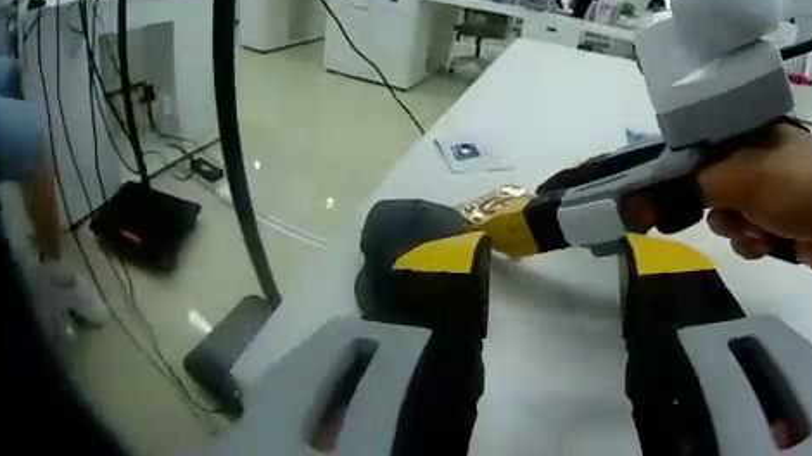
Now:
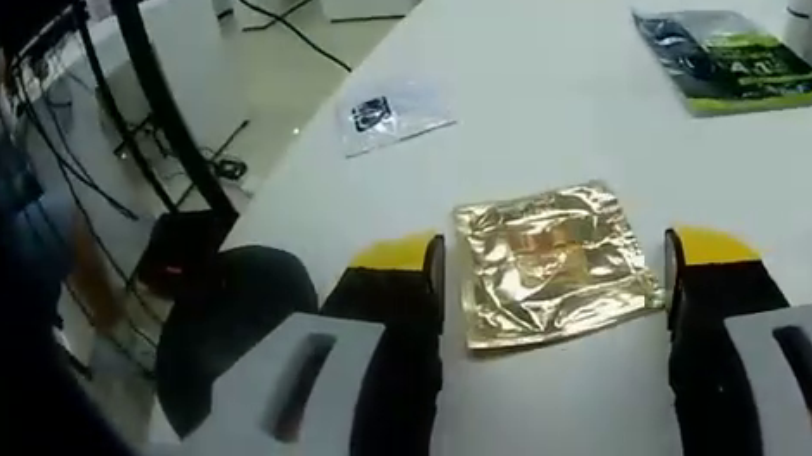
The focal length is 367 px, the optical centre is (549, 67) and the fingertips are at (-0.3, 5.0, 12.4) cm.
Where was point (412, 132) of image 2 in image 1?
[495, 167]
